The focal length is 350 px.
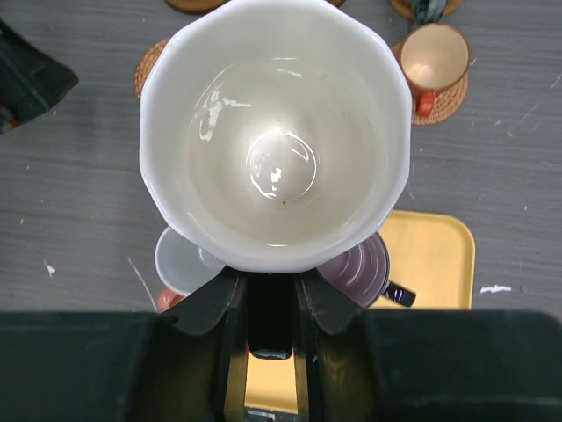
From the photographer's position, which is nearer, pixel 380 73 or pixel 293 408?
pixel 380 73

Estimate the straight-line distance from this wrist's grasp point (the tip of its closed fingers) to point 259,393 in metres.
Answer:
0.283

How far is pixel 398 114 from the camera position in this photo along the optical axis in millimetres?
104

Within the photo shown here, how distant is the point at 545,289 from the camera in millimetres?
358

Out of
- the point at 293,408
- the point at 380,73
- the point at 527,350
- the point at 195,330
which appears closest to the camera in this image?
the point at 527,350

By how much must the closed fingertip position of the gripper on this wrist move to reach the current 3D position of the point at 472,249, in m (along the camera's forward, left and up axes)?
(0.205, -0.205, -0.018)

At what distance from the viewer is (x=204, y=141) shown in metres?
0.123

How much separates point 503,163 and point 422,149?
0.087 metres

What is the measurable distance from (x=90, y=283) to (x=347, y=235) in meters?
0.382

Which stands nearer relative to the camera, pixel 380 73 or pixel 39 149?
pixel 380 73

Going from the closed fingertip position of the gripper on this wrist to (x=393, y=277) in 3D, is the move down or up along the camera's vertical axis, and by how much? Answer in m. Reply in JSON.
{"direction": "down", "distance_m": 0.049}

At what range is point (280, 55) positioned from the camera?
0.381 ft

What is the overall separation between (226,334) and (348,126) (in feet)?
0.261

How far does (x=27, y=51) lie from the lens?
26.2 centimetres

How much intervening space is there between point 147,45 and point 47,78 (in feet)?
0.553

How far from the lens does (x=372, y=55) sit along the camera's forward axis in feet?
0.337

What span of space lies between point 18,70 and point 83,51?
0.222 metres

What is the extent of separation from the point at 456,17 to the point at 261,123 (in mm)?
374

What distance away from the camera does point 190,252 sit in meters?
0.328

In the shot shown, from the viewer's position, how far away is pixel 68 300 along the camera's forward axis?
398 mm

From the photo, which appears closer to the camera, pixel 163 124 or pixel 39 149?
pixel 163 124

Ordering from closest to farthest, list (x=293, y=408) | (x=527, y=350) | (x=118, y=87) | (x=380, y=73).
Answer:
(x=527, y=350)
(x=380, y=73)
(x=293, y=408)
(x=118, y=87)

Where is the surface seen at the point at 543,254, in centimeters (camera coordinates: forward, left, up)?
(36.0, -28.2, -4.2)

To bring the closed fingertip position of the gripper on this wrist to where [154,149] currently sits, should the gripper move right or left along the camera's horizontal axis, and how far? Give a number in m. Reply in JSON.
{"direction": "left", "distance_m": 0.035}

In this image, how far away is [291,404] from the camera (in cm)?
36.8

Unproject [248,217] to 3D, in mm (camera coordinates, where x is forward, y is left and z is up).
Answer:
(125, 10, -1)

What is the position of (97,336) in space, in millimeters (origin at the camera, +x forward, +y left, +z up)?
(34, 18, -12)
